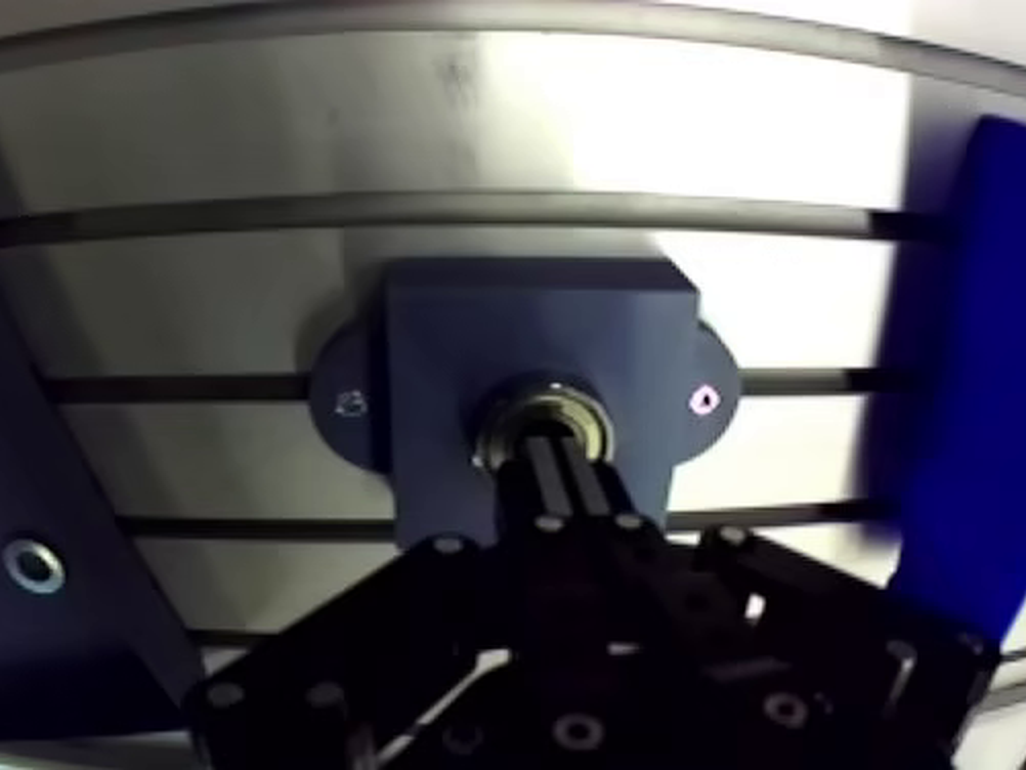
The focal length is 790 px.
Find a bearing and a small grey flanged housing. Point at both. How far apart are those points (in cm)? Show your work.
Bearing: pixel (517, 410), depth ~ 18.4 cm
Small grey flanged housing: pixel (451, 349), depth ~ 18.5 cm
Difference in the image plane ~ 2.1 cm
Depth difference = 18.5 - 18.4 = 0.1 cm
Total distance = sqrt(difference in the image plane**2 + depth difference**2) = sqrt(2.1**2 + 0.1**2) = 2.1 cm
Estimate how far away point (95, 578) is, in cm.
22.5
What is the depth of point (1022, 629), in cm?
27.3
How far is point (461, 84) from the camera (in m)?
0.179
